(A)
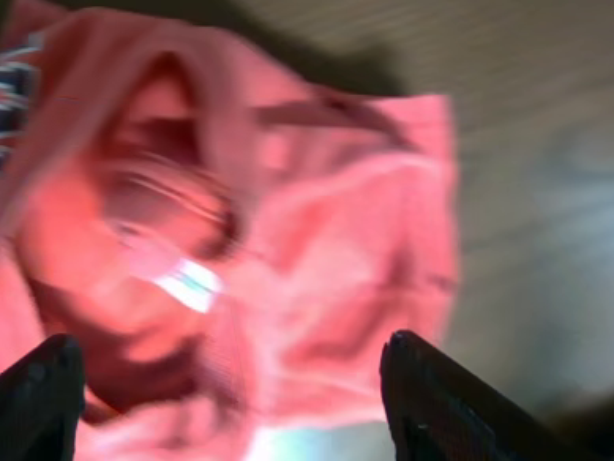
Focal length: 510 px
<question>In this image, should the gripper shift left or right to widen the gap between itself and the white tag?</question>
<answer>right</answer>
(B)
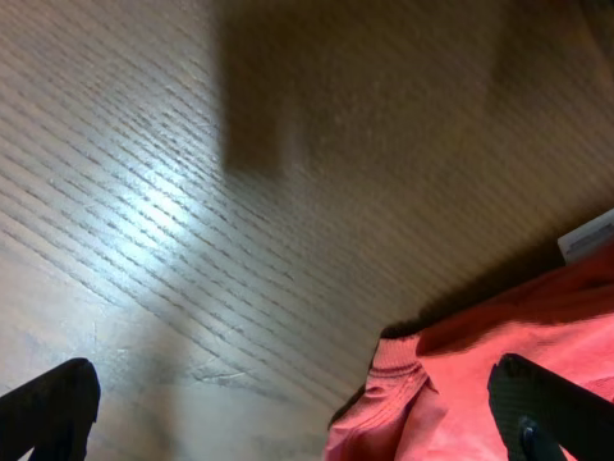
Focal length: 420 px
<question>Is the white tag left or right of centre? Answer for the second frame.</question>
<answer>right</answer>
